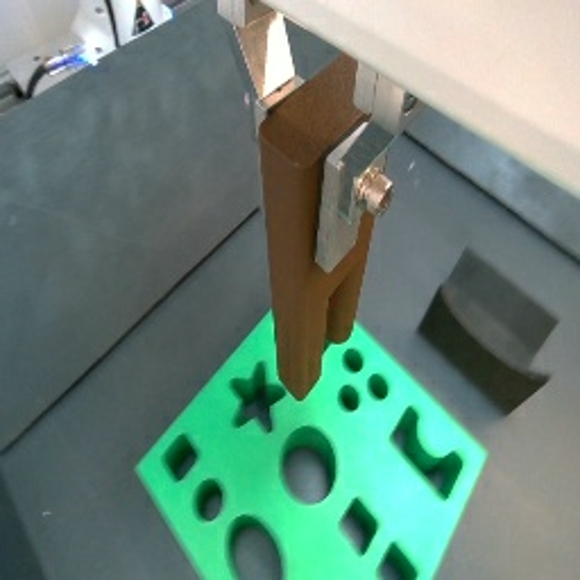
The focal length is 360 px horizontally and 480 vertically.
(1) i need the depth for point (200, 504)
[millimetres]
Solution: It's 328 millimetres away.
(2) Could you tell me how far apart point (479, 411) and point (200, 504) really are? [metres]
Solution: About 0.310 metres apart.
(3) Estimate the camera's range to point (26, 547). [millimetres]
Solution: I'd say 329 millimetres.
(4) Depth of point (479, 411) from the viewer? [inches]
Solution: About 15.7 inches.
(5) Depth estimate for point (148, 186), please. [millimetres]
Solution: I'd estimate 427 millimetres.
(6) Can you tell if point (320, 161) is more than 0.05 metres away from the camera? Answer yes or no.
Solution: yes
